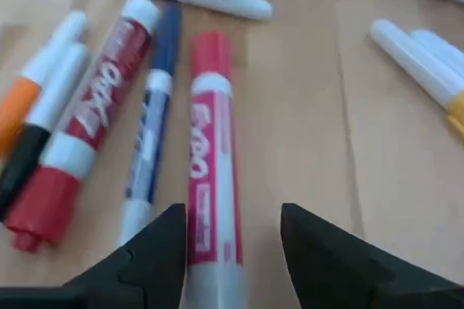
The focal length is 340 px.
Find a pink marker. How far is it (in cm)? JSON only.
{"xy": [211, 166], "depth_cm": 11.2}
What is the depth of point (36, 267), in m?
0.115
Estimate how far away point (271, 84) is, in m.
0.150
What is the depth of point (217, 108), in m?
0.125
